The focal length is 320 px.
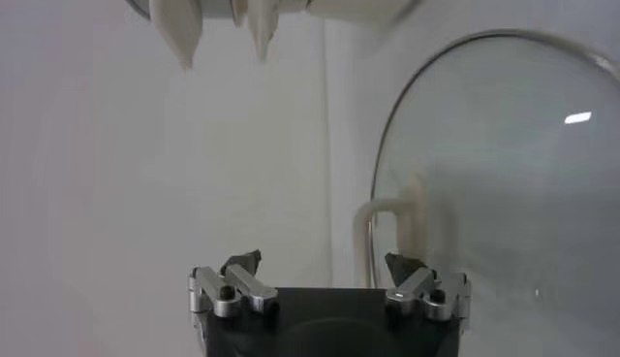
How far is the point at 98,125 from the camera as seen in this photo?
1.688ft

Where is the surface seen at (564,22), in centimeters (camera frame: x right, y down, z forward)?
(11.6, -7.2, 14.5)

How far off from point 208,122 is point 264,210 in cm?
17.9

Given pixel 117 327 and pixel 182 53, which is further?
pixel 117 327

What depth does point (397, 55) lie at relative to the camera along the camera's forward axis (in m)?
0.30

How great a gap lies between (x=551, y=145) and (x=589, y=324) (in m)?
0.08

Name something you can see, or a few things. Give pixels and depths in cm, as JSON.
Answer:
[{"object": "cover", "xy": [504, 175], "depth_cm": 18.1}]

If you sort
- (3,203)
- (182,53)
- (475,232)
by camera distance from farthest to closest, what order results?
(3,203), (182,53), (475,232)

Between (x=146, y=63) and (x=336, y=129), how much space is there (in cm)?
33.4

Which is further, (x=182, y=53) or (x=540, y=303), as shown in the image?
(x=182, y=53)

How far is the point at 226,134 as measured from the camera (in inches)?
21.54

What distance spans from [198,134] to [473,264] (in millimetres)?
465

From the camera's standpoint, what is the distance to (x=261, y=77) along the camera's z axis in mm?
557

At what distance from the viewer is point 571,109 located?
0.468 feet

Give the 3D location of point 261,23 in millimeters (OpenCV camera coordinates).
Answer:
(-33, -103, 210)

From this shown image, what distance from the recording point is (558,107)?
0.15m

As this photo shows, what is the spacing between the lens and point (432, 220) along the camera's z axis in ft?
0.88

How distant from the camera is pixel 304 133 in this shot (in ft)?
1.86
